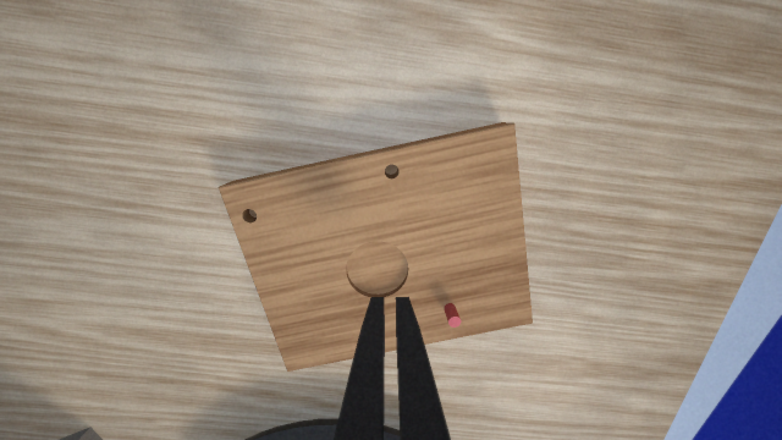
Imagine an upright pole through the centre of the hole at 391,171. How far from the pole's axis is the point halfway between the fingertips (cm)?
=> 5
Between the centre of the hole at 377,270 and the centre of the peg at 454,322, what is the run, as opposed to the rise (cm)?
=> 4
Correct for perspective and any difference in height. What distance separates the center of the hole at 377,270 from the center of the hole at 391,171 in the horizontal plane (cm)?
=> 5
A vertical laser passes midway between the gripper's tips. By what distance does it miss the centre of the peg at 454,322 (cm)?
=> 4
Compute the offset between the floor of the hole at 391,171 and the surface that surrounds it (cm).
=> 1
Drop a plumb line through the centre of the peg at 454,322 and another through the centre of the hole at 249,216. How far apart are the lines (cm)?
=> 10
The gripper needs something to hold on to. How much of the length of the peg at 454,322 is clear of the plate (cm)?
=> 1
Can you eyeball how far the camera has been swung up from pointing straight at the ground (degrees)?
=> 17
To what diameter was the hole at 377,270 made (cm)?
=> 3
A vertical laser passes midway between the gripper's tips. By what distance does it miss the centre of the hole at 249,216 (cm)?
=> 6
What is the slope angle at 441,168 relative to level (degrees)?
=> 0
